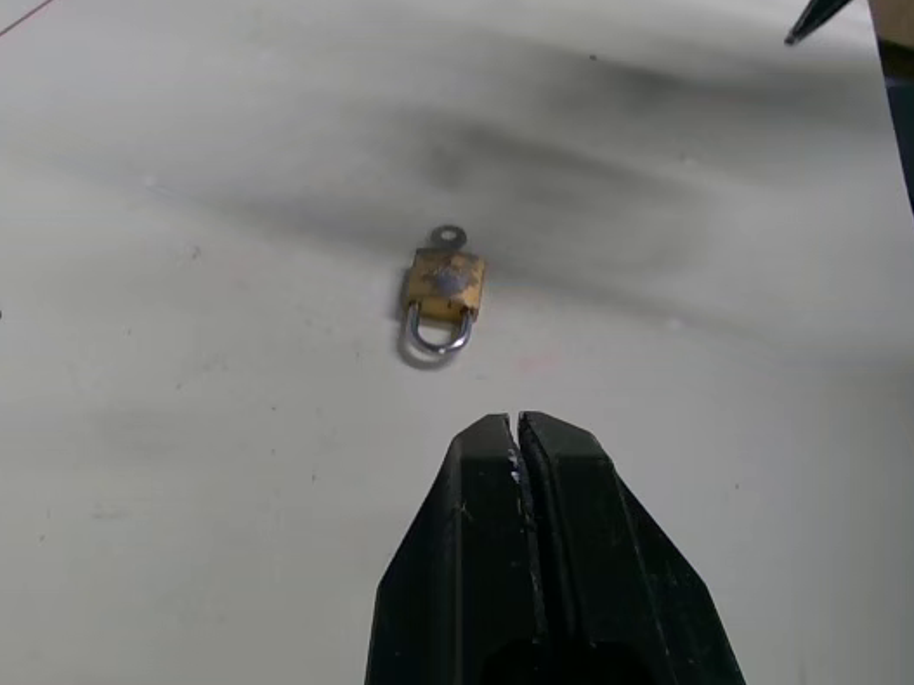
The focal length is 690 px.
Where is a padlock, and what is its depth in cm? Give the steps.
Pixel: (444, 276)
Opposite edges: (406, 284), (481, 297)
Apparent size = √((481 - 406)² + (297 - 284)²) = 76 px
True size ≈ 2.3 cm
Distance = focal length × true size / apparent size = 690 × 2.3 / 76 = 20.9 cm
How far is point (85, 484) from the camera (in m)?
0.167
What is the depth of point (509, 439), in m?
0.083
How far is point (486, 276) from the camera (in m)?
0.225
